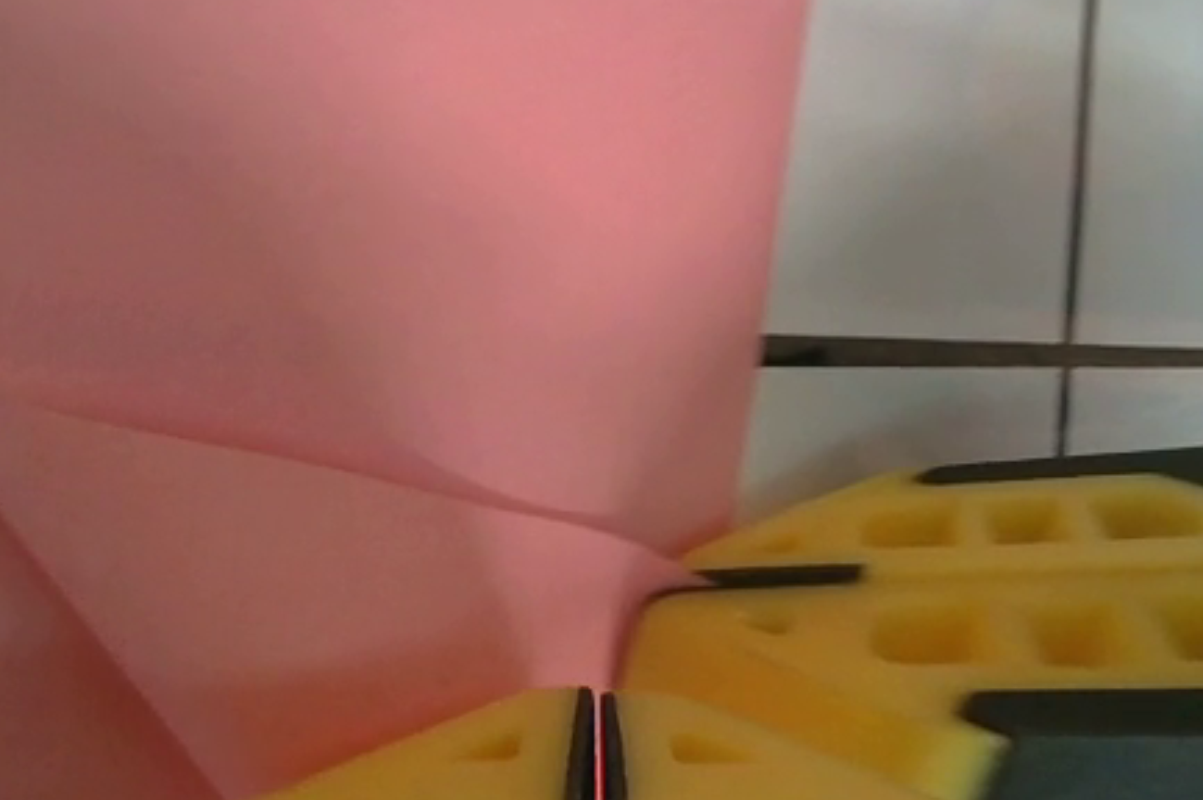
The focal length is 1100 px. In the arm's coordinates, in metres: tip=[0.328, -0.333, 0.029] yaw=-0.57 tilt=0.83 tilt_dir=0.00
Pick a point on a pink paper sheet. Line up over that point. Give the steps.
Pink paper sheet: at (276, 68)
Going straight down, the gripper lands at: (473, 682)
Error right in the image: about -0.020 m
Error up in the image: about 0.057 m
Image right, in the arm's axes = (cos(yaw), sin(yaw)) = (cos(-0.57), sin(-0.57)) = (0.842, -0.540)
Image up, in the arm's axes = (-sin(yaw), cos(yaw)) = (0.540, 0.842)
Move = error right * image right + error up * image up = -0.020 * (0.842, -0.540) + 0.057 * (0.540, 0.842) = (0.014, 0.059) m
Target = tip + move = (0.328, -0.333) + (0.014, 0.059) = (0.342, -0.274) m
Length of the move = sqrt(0.014^2 + 0.059^2) = 0.061 m
Lined up before the move (within 0.02 m)? 0.061 >= 0.02, so no
